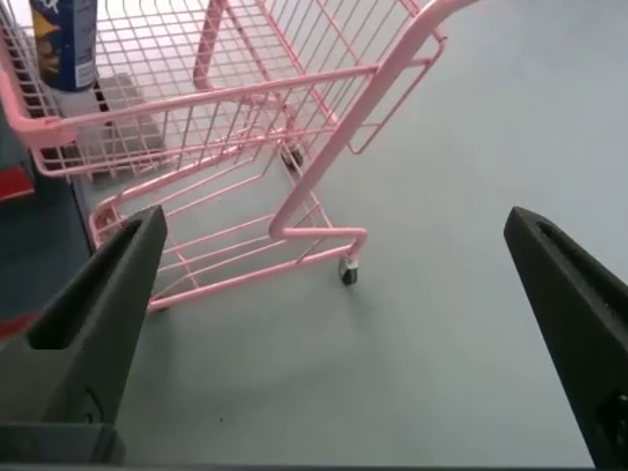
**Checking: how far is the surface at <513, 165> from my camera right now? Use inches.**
61.4in

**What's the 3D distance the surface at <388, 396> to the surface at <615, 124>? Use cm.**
147.7cm

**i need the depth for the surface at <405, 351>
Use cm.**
117.1cm

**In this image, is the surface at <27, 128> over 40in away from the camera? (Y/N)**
N

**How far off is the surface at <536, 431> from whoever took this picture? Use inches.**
45.9in

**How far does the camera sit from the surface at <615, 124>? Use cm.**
178.8cm

